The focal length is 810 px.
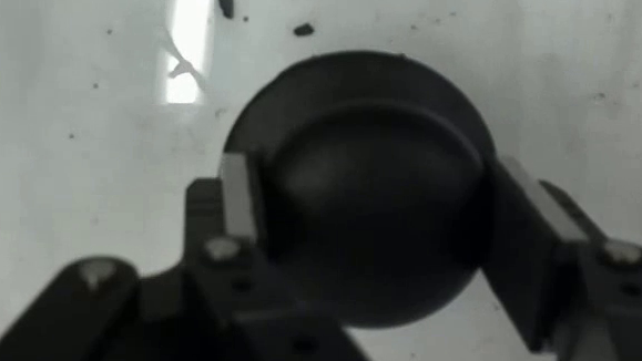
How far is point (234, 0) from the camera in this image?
0.20 metres

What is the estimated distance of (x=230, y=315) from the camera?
0.11 metres

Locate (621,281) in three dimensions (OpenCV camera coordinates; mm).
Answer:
(43, 15, 128)

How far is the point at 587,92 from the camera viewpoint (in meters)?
0.20

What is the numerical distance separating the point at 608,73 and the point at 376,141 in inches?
3.23

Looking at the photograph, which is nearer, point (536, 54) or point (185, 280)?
point (185, 280)

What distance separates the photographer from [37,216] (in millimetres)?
214

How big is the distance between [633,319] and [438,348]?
10.9 cm

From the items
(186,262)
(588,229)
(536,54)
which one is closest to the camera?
(186,262)

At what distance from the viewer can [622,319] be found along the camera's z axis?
0.361ft

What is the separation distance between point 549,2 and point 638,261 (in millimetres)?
82

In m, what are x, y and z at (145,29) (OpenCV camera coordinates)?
(-0.045, -0.039, 0.202)

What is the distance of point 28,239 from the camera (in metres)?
0.22

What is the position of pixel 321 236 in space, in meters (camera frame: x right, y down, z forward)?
(0.000, 0.010, 0.146)

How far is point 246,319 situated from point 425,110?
6.0cm

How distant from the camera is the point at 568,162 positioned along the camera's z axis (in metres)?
0.20

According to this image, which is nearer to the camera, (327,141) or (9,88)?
(327,141)

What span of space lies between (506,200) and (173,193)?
0.289 ft

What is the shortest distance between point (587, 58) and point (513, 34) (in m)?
0.02

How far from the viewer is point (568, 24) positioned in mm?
196

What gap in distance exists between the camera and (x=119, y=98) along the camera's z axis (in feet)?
0.67

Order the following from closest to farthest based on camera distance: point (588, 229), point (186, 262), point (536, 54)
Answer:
point (186, 262) < point (588, 229) < point (536, 54)

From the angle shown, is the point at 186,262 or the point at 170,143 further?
the point at 170,143
